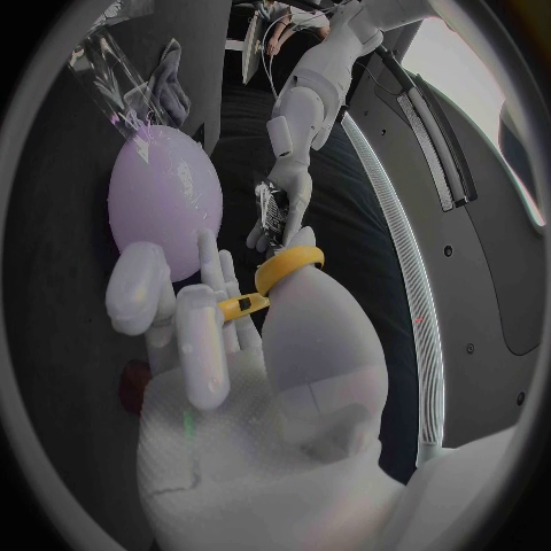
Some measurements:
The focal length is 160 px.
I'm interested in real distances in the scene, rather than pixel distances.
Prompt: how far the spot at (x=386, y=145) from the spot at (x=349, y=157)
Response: 49cm

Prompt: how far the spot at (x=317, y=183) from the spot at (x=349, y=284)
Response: 73cm

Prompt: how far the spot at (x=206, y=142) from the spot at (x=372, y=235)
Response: 138cm

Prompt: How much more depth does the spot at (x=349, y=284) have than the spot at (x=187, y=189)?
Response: 83cm

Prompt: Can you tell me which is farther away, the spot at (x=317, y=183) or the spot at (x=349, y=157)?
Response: the spot at (x=349, y=157)

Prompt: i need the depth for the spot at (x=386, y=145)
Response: 128cm

